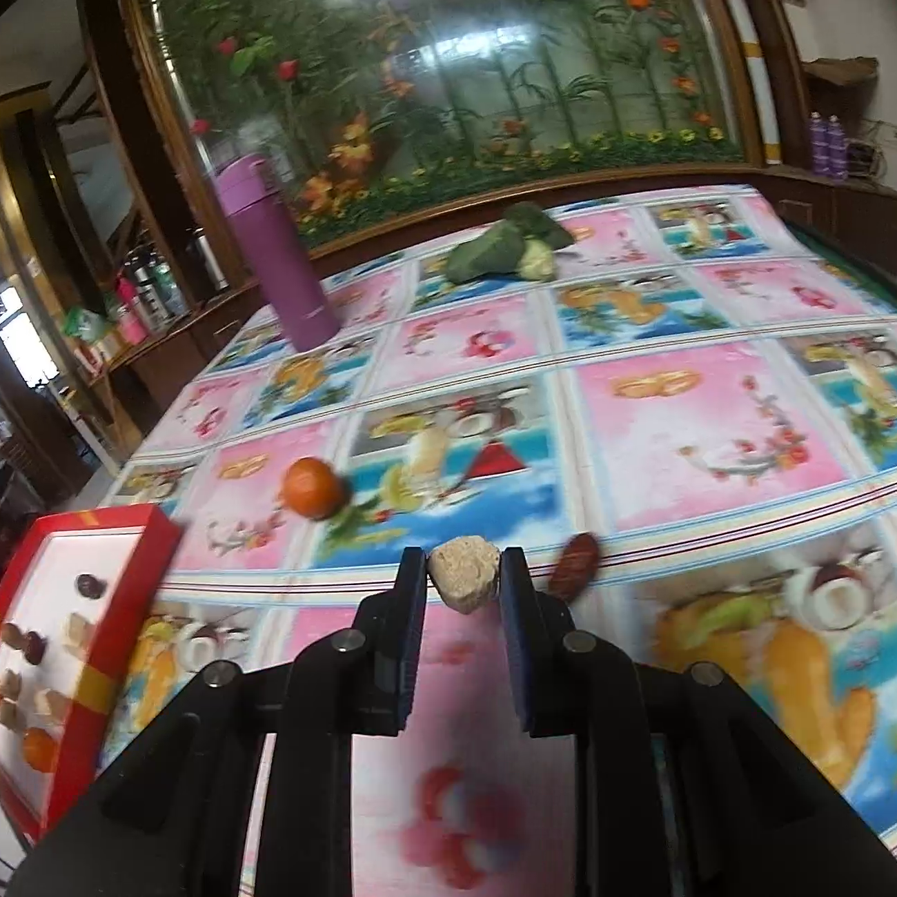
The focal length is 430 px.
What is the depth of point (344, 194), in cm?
113.2
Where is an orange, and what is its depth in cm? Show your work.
Pixel: (312, 488)
Edge pixels: (301, 517), (329, 463)
Span in the image = √((329 − 301)² + (517 − 463)²) = 61 px
Real span ≈ 3.3 cm
Depth = focal length × real span ÷ span in the image = 430 × 3.3 ÷ 61 = 23.3 cm
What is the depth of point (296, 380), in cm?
38.8
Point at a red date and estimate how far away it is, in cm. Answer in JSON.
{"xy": [573, 557], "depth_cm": 14.9}
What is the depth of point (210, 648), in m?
0.18
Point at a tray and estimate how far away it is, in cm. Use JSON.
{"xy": [119, 620], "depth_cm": 18.2}
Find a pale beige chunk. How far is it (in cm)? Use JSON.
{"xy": [465, 570], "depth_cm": 12.1}
